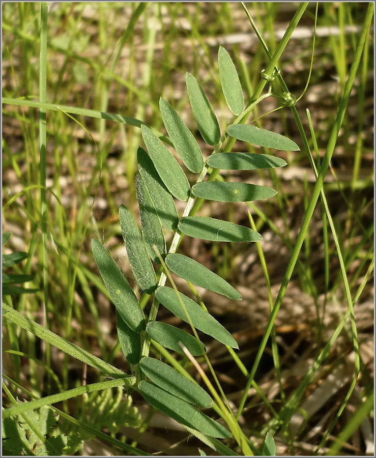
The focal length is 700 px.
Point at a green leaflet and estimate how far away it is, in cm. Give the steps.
Position in the image: (180, 410)
Edge pixels: (138, 387), (230, 436)
Size in pixels = √((230 - 138)² + (436 - 387)²) = 104 px
Physical size ≈ 2.2 cm
Depth = focal length × physical size / size in pixels = 700 × 2.2 / 104 = 14.8 cm
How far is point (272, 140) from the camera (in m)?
0.156
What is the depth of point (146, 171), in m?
0.160
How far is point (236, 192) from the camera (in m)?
0.159
